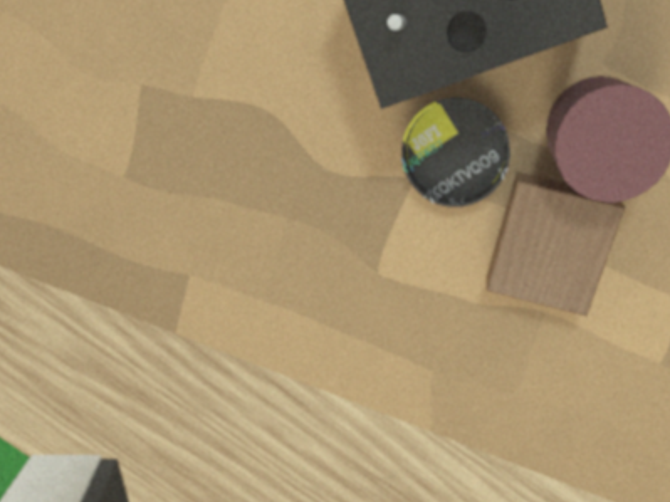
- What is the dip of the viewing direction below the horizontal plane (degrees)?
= 71
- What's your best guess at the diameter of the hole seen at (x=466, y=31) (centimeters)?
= 1.5
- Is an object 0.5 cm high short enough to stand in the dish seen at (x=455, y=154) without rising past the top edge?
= yes
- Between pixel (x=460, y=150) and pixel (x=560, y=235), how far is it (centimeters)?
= 6.3
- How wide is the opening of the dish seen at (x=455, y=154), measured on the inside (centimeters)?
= 4.8
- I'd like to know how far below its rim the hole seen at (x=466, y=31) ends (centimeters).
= 1.5
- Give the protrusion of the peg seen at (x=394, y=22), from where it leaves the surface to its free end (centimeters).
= 1.6
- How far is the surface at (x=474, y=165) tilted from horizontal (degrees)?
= 0
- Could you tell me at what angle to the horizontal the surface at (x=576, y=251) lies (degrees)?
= 0
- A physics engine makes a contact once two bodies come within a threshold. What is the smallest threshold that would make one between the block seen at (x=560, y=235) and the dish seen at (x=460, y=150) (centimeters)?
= 0.5
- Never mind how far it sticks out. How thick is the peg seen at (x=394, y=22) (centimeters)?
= 0.5
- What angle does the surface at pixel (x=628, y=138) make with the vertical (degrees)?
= 90
